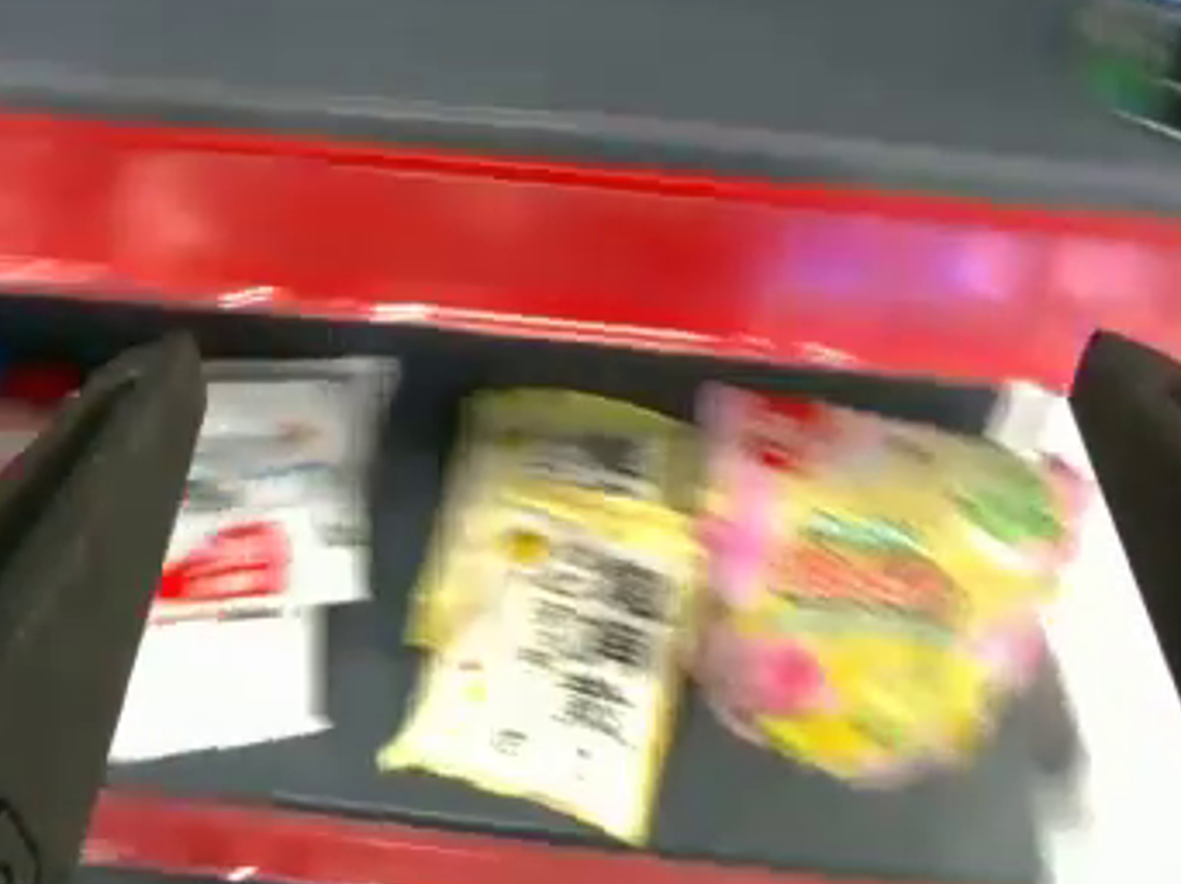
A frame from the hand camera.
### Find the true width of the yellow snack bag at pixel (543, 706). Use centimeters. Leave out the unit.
12.4

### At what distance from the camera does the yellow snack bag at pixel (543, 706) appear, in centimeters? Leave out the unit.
58.6

